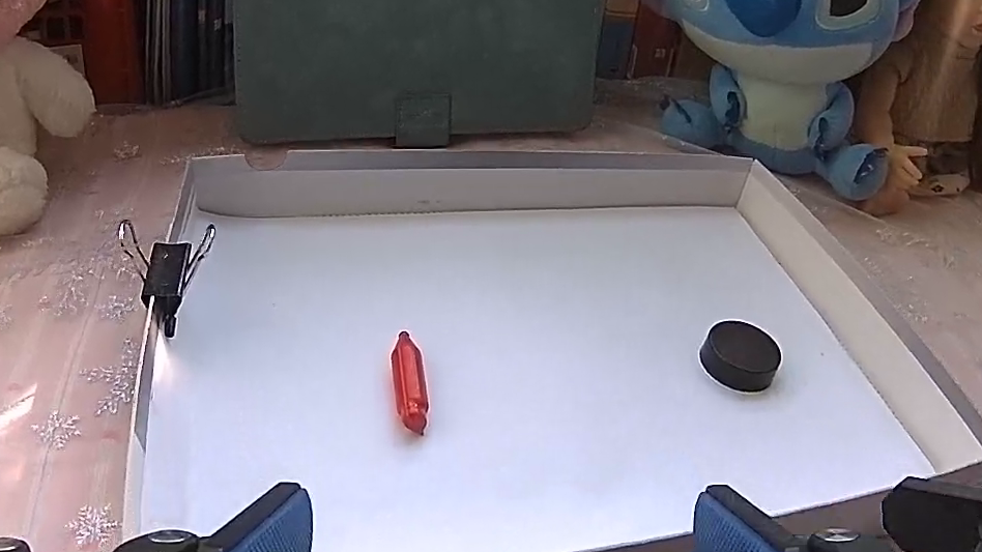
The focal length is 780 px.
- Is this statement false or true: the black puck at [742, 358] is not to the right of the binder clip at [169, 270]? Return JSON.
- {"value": "false"}
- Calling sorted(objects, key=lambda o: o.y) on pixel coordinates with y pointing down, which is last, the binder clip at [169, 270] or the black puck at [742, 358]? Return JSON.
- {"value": "the black puck"}
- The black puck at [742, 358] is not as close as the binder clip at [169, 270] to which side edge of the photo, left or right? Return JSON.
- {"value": "left"}
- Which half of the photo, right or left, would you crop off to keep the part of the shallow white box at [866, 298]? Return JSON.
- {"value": "left"}
